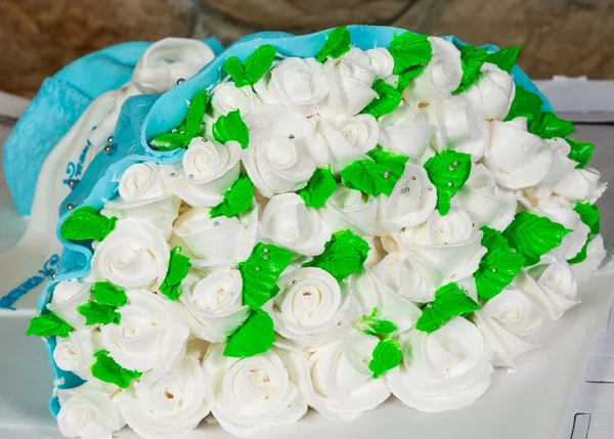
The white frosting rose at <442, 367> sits 66.8 cm from the camera.
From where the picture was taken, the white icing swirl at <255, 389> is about 64.7 cm away.
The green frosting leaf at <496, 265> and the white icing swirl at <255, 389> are 14.7 cm apart.
